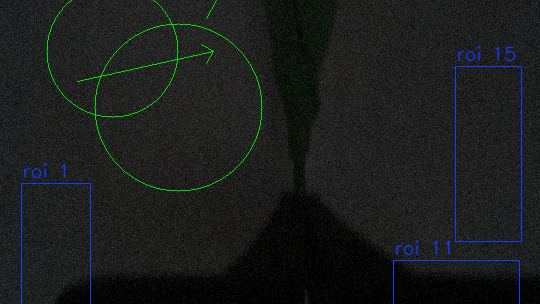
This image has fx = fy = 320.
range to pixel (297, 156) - 135 millimetres.
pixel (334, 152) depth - 137 millimetres.
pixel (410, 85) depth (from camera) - 140 millimetres.
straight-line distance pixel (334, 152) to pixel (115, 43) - 105 millimetres.
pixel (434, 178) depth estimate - 138 millimetres.
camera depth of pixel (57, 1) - 137 millimetres.
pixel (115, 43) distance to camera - 137 millimetres.
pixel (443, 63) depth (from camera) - 141 millimetres.
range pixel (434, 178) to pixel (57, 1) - 181 millimetres.
